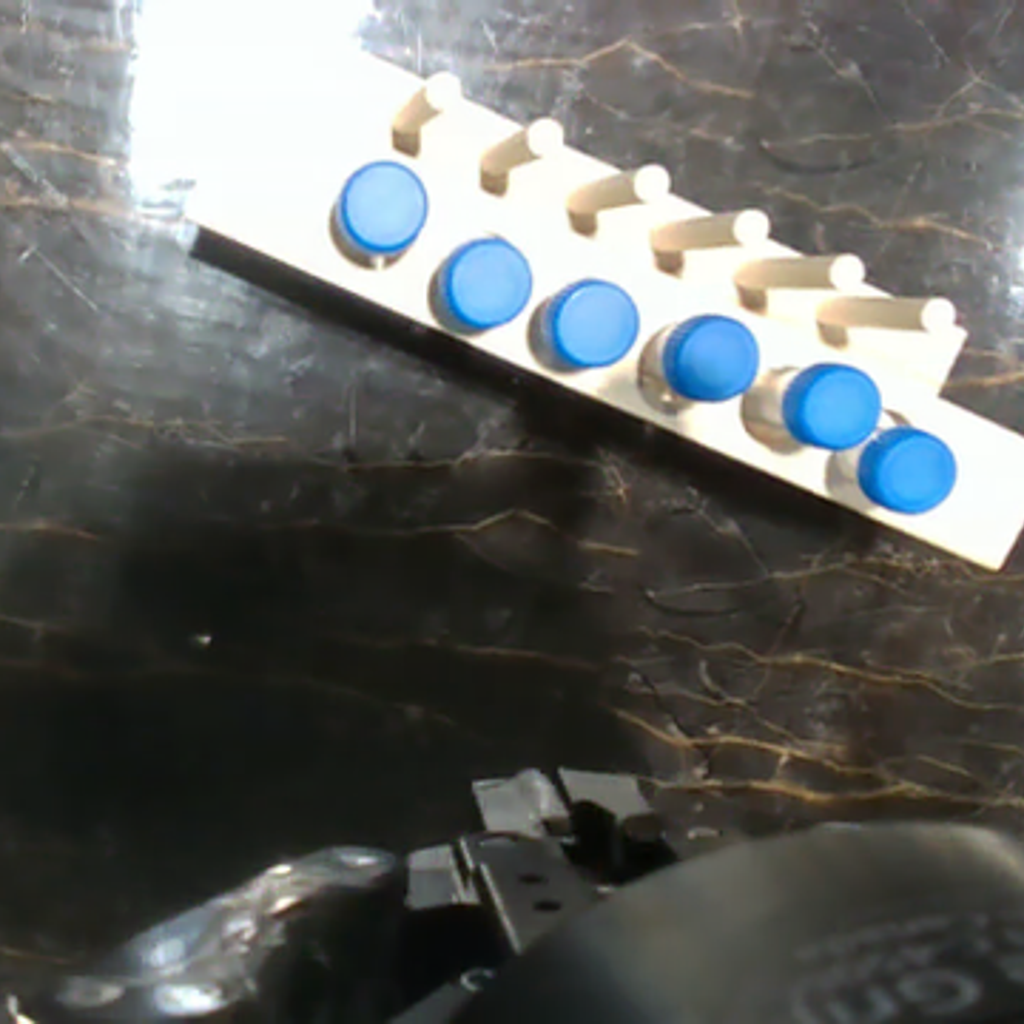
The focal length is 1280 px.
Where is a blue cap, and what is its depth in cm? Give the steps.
Position in the image: (903, 467)
Edge pixels: (875, 438), (939, 503)
Span in the image = √((939 - 875)² + (503 - 438)²) = 91 px
Physical span ≈ 2.1 cm
Distance = focal length · physical span / span in the image = 1280 · 2.1 / 91 = 29.5 cm
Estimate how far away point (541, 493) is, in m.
0.423
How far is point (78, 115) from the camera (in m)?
0.387
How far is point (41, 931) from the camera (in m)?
0.441
